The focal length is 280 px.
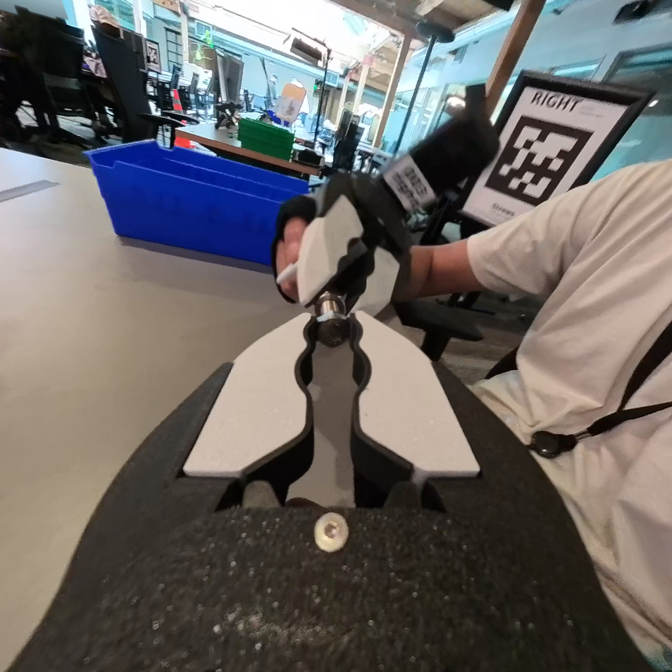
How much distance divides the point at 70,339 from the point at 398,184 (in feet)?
1.03

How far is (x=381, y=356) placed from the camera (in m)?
0.10

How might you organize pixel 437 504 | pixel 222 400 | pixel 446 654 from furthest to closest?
pixel 222 400, pixel 437 504, pixel 446 654

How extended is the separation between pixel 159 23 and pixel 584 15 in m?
6.38

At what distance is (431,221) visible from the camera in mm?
2984

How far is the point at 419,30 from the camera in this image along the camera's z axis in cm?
281.9

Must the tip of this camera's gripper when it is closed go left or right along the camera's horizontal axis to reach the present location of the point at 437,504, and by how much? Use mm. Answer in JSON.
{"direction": "right", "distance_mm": 22}

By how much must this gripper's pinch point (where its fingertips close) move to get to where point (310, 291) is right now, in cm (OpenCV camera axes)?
(-1.2, -1.4, 0.5)

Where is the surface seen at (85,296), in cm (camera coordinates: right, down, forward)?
(-26.4, -4.1, 29.7)

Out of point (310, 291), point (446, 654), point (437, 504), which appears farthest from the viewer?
point (310, 291)

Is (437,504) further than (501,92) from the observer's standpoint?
No

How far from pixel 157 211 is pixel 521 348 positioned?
0.57 meters

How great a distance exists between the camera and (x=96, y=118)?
115.39 inches

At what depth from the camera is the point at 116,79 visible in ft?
5.22

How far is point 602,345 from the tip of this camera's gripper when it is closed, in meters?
0.37

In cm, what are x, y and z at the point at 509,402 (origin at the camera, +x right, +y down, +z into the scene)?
(25.4, 9.8, 41.4)

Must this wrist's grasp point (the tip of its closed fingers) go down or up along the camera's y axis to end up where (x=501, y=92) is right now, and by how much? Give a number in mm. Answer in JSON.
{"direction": "up", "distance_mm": 2916}

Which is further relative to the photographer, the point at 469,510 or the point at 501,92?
the point at 501,92

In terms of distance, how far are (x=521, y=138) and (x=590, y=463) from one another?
694 millimetres

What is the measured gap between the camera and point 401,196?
0.24 meters

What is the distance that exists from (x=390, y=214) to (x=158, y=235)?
357 millimetres

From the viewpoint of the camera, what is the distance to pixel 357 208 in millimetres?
208

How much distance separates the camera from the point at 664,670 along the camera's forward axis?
0.27m

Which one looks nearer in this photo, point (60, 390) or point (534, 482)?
point (534, 482)

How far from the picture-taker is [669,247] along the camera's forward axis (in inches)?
11.60

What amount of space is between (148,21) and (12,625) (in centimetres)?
786.2

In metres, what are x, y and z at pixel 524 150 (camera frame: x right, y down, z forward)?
(0.432, -0.425, 0.646)
